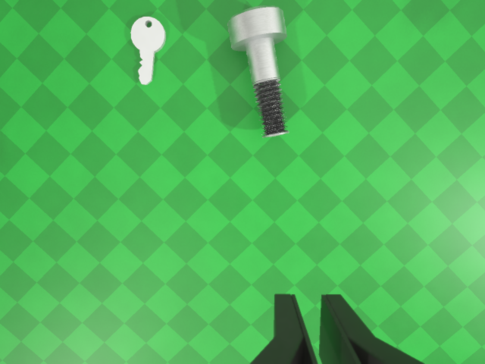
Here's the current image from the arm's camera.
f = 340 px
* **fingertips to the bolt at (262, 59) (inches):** 5.2
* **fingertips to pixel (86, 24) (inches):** 7.8
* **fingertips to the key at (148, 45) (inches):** 6.7
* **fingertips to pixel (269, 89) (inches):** 4.8
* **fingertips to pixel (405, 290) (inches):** 5.9
